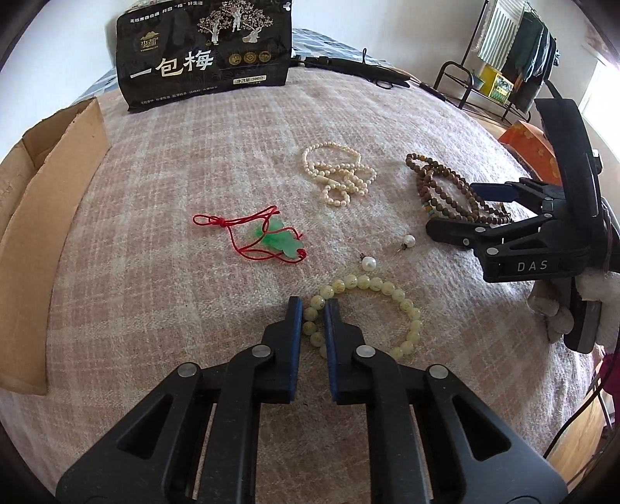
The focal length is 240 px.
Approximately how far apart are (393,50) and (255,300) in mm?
2047

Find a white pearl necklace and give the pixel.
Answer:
(341,178)

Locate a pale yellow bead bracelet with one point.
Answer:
[387, 289]

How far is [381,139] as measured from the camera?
8.90 inches

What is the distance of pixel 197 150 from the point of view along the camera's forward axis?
7.04 inches

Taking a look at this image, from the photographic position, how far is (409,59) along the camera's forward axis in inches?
54.61

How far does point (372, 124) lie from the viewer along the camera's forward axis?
0.803 ft

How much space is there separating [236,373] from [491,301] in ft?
0.577

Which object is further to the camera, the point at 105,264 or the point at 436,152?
the point at 436,152

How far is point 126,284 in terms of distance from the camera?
0.356 ft

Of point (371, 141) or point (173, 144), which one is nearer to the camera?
point (173, 144)

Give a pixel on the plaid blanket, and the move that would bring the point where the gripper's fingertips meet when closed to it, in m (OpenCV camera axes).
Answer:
(174, 174), offset (-0.107, -0.090, 0.030)

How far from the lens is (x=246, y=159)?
17.8cm

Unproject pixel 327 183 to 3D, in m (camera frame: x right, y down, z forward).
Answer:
(0.012, -0.045, 0.174)

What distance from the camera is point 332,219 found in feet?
0.511

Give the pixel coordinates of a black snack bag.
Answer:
[205,54]

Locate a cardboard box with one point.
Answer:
[42, 216]

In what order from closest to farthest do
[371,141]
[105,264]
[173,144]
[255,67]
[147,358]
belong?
[147,358], [105,264], [173,144], [371,141], [255,67]

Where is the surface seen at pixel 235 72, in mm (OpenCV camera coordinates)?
(-99, -228, 244)

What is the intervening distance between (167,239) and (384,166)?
0.597 feet

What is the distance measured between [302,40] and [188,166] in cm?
93.4

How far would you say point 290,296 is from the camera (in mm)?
123
